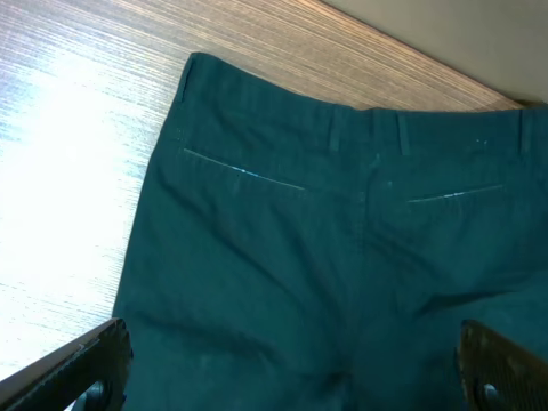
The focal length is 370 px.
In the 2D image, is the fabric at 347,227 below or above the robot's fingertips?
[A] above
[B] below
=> [A]
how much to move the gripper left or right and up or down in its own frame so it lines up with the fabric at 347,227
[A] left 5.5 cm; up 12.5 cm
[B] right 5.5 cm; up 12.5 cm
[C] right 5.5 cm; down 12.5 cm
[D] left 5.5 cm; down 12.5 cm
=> [C]
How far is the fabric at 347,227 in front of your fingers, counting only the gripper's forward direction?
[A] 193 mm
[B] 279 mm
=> [B]
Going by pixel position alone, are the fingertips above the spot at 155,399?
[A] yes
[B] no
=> [A]
